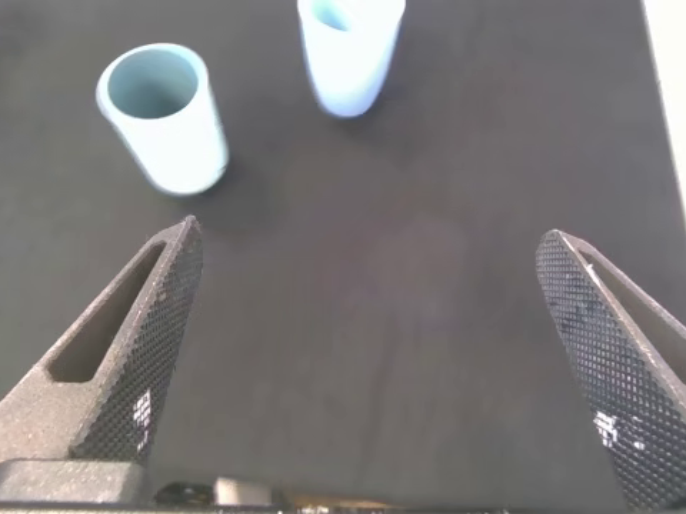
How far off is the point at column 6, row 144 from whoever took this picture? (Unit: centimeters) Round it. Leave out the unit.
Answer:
41
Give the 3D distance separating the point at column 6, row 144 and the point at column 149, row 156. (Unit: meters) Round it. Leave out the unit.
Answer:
0.18
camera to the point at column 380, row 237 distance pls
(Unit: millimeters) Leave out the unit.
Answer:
384
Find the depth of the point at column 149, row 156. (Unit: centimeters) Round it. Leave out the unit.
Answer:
33
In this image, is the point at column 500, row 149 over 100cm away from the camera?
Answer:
No.
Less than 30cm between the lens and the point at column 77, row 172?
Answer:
No.
